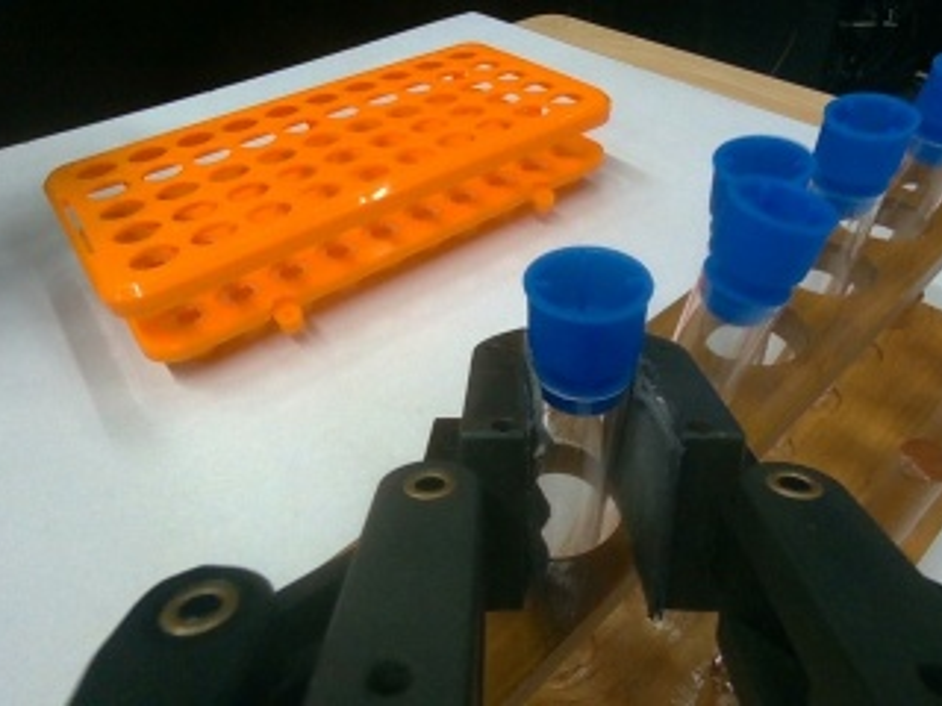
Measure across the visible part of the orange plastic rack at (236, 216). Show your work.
True span ≈ 23.3 cm
Edges: (89, 274), (605, 118)
Span in pixels = sqrt((605 - 89)^2 + (274 - 118)^2) = 539 px
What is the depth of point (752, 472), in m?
0.07
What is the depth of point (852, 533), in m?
0.06
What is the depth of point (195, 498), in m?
0.21
